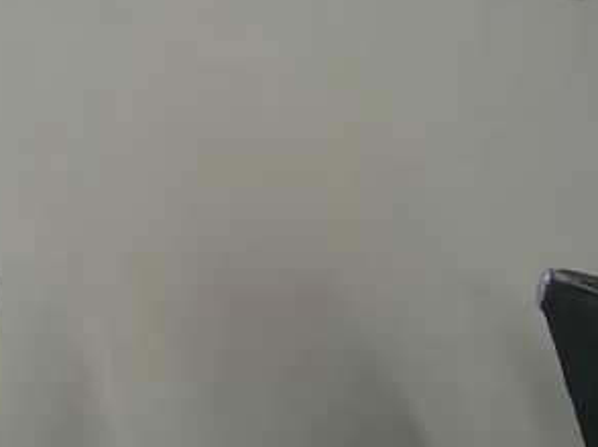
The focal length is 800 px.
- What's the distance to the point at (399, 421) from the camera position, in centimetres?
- 13.4 centimetres
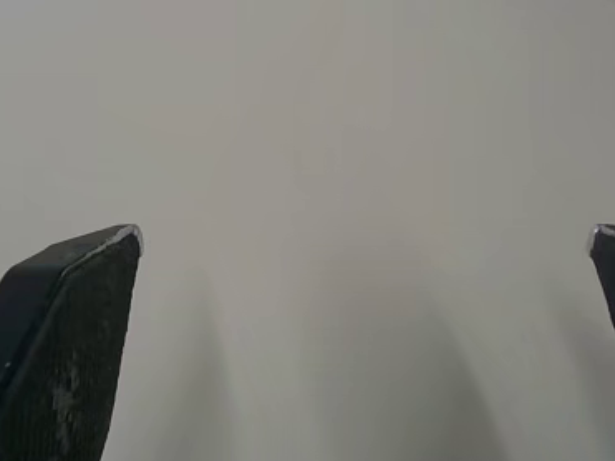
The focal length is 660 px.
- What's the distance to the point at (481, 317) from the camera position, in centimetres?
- 14.5 centimetres
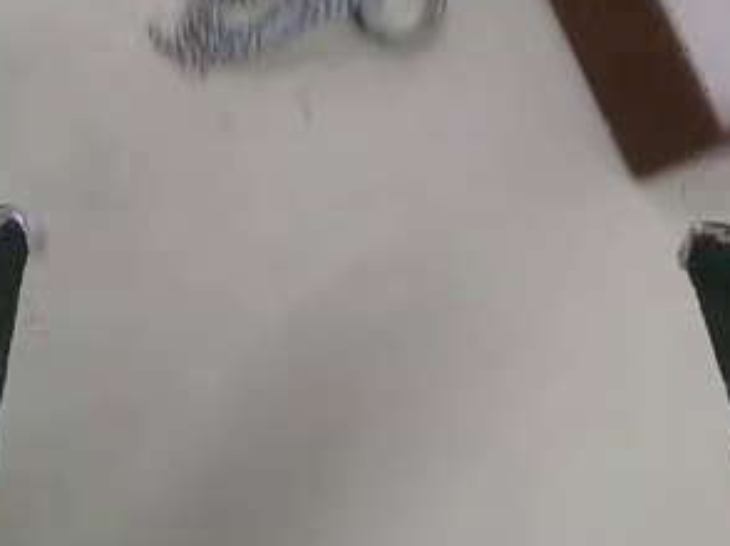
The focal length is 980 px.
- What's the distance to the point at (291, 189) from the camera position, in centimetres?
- 17.9 centimetres
